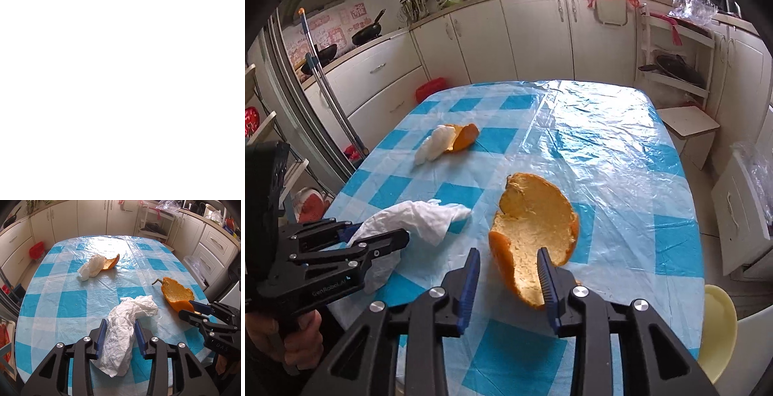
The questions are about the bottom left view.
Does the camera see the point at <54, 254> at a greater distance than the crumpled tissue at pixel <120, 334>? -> yes
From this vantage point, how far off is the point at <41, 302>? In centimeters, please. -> about 13.6 centimeters
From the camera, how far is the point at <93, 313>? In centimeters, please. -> about 14.3 centimeters
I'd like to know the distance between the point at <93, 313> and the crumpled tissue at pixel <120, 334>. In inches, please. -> about 2.7 inches
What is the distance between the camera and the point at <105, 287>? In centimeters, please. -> about 17.6 centimeters
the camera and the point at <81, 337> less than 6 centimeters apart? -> no
